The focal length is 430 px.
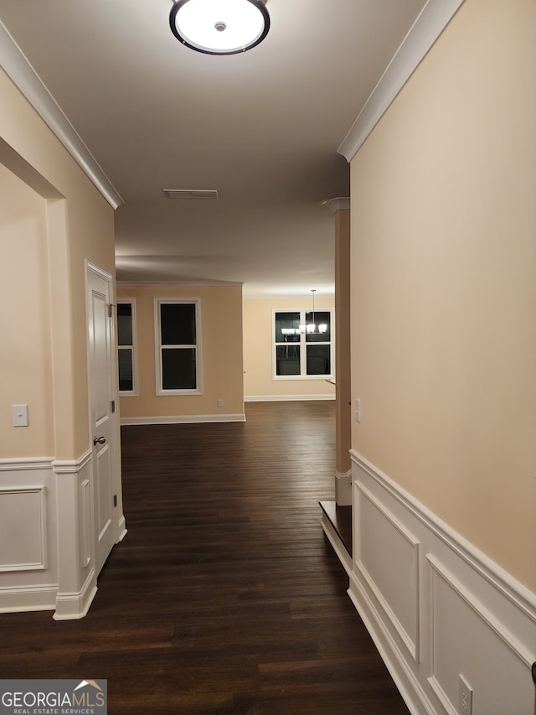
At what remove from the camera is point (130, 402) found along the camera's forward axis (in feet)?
26.4

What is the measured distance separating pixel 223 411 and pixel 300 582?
222 inches

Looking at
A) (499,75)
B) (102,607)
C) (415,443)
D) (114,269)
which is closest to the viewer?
(499,75)

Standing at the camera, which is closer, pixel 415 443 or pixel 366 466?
pixel 415 443

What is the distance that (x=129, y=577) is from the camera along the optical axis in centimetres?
286

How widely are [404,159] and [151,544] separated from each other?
308cm

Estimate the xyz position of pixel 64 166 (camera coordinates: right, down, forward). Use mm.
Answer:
(-1076, -1007, 2285)

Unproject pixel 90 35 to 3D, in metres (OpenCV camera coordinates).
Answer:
(-0.64, -1.15, 1.55)

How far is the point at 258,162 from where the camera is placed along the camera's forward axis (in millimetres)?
2662

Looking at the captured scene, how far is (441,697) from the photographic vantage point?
153cm

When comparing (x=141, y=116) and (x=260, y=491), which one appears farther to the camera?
(x=260, y=491)

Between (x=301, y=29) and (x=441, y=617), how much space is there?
84.4 inches

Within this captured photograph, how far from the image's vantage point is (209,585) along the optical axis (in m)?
2.74

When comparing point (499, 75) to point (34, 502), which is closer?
point (499, 75)

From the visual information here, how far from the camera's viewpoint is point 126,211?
3.65 m

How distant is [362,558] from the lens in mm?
2416

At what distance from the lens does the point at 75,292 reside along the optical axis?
246cm

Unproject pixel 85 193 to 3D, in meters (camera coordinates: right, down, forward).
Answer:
(-1.12, -1.00, 2.64)

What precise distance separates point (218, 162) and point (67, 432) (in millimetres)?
1822

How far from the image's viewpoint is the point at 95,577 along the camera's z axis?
8.92ft

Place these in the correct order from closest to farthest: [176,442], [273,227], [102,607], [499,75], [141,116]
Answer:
1. [499,75]
2. [141,116]
3. [102,607]
4. [273,227]
5. [176,442]

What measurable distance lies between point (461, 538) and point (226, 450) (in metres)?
5.03

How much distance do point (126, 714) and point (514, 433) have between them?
73.2 inches
